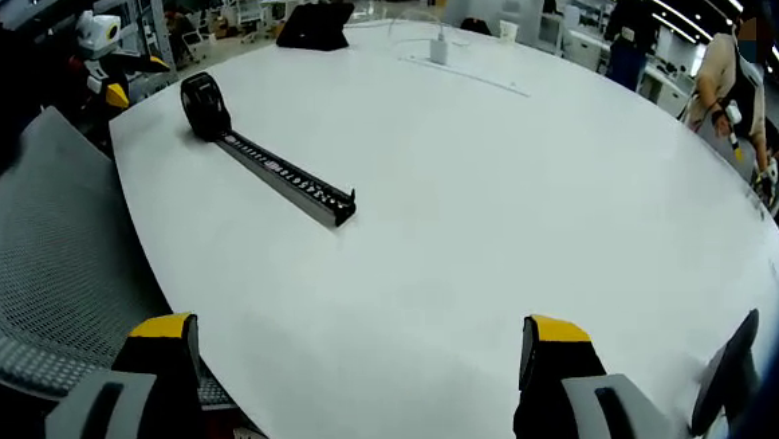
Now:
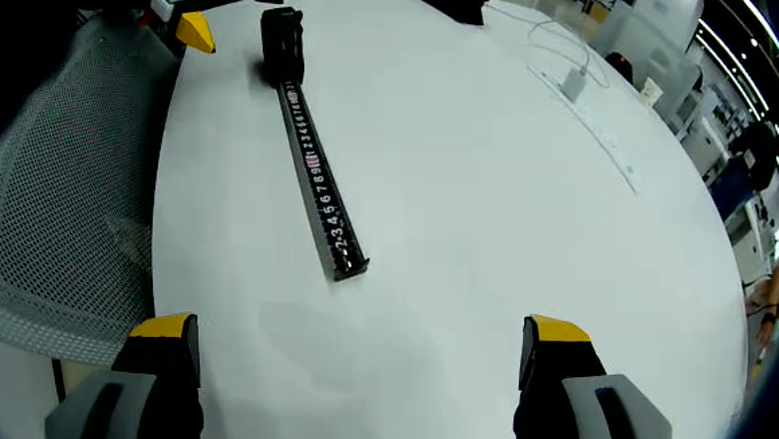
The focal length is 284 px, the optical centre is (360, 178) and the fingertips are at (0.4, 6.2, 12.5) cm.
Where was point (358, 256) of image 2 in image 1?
[344, 199]
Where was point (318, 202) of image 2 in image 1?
[293, 184]
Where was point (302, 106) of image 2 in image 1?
[241, 140]
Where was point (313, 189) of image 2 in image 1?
[284, 180]
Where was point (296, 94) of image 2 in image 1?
[232, 136]
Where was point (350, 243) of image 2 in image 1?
[334, 194]
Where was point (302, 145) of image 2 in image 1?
[257, 161]
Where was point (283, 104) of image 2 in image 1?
[225, 147]
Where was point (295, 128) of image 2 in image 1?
[245, 155]
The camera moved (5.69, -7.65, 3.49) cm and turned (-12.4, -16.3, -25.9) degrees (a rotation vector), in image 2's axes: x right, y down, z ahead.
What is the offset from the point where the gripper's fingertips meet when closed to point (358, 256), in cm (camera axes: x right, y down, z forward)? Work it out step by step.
Match in image 1: (344, 199)
Lens distortion: small
Corrected for the turn = (344, 199) rotated by (12.4, 16.3, 25.9) degrees = (430, 148)
Shift in y = 148 - 256 = -108 px
Pixels from centre = 148 - 178 = -30 px
Depth = (focal length * move down - pixels from centre * move ahead) / shift = (284 * (-7.65) - (-30) * 3.49) / (-108) = (-2172.6 - (-104.7)) / (-108) = -2067.9 / (-108) = 19.1 cm
Right of the camera ≈ -0.2 cm
Down from the camera ≈ 5.4 cm
From the fingertips = (right, down, depth) - fingertips = (-0.2, 5.4, 19.1) - (0.4, 6.2, 12.5) = (-0.6, -0.8, 6.6) cm
Is that point where the fingertips would close? no
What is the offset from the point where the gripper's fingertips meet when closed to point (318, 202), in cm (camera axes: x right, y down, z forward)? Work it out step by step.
Match in image 1: (293, 184)
Lens distortion: small
Corrected for the turn = (293, 184) rotated by (12.4, 16.3, 25.9) degrees = (390, 112)
Shift in y = 112 - 202 = -90 px
Pixels from centre = 112 - 178 = -66 px
Depth = (focal length * move down - pixels from centre * move ahead) / shift = (284 * (-7.65) - (-66) * 3.49) / (-90) = (-2172.6 - (-230.34)) / (-90) = -1942.26 / (-90) = 21.6 cm
Right of the camera = (x - centre x) * depth / focal length = (318 - 360) * 21.6 / 284 = -3.2 cm
Down from the camera = (y - centre y) * depth / focal length = (202 - 178) * 21.6 / 284 = 1.8 cm
From the fingertips = (right, down, depth) - fingertips = (-3.2, 1.8, 21.6) - (0.4, 6.2, 12.5) = (-3.6, -4.4, 9.1) cm
Is that point where the fingertips would close? no
